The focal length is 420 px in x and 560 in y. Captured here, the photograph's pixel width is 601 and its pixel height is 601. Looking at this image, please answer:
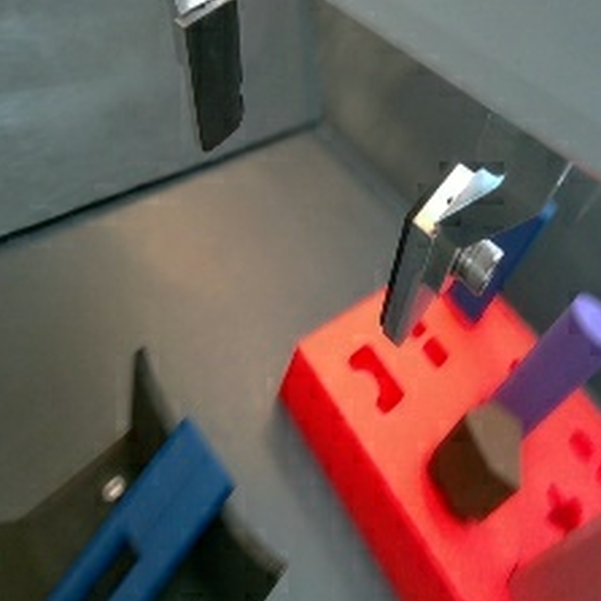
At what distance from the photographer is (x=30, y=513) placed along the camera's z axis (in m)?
0.236

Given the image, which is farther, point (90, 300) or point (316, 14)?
point (316, 14)

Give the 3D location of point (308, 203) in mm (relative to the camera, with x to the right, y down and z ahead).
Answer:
(9, -86, 499)

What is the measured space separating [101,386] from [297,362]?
0.144 meters

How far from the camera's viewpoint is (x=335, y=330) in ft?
1.094

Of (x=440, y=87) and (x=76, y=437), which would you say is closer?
(x=76, y=437)

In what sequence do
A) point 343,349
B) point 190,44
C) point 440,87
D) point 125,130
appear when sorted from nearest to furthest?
point 190,44 < point 343,349 < point 125,130 < point 440,87

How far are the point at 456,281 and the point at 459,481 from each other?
0.557 ft

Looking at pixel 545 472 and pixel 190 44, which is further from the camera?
pixel 545 472

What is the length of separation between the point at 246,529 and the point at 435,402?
0.175m

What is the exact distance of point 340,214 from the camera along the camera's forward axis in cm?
51.0

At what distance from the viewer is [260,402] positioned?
336mm

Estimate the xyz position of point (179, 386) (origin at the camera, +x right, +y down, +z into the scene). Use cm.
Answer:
(-9.3, 5.0, 31.9)

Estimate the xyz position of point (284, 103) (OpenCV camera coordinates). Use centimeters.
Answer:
(-2.2, -19.7, 55.6)

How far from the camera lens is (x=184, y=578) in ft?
0.810

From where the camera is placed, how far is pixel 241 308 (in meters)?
0.380

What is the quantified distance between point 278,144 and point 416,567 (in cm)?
40.4

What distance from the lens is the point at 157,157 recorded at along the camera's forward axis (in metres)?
0.421

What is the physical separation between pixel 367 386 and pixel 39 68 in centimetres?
33.8

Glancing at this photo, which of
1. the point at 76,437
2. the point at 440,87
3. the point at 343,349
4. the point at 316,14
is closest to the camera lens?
the point at 76,437

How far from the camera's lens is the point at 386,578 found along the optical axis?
0.298 metres

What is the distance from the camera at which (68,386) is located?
0.944 feet

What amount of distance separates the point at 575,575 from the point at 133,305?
12.73 inches
